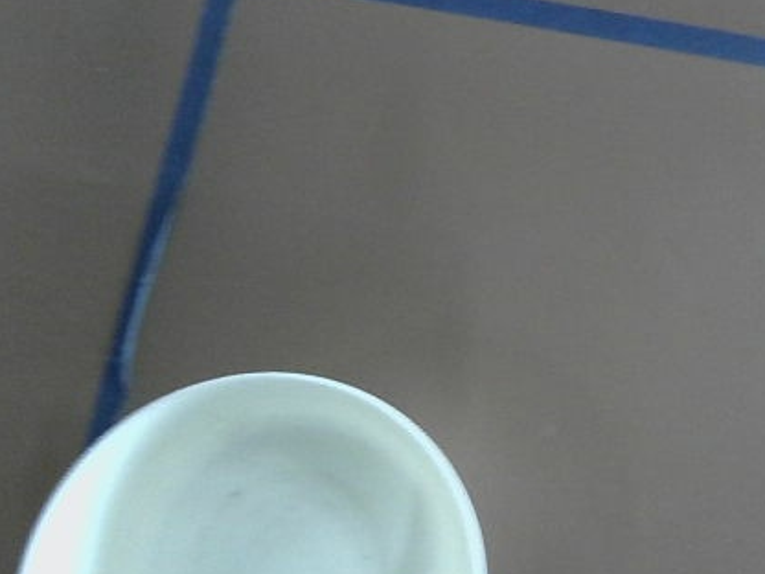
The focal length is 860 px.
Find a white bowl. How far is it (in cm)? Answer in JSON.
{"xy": [260, 549], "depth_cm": 26.1}
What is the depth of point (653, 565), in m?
0.273
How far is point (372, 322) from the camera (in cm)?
28.0
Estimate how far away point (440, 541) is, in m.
0.247
